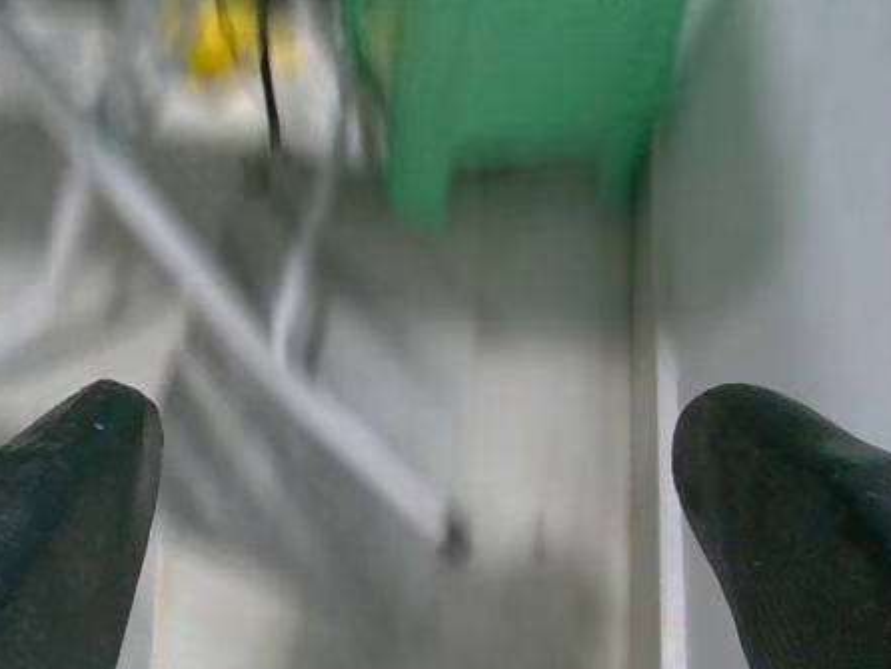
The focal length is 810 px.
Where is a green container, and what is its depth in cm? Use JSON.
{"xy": [530, 22], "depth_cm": 83.8}
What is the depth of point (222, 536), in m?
0.77
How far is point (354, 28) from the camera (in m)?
1.01
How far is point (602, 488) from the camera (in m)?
0.82
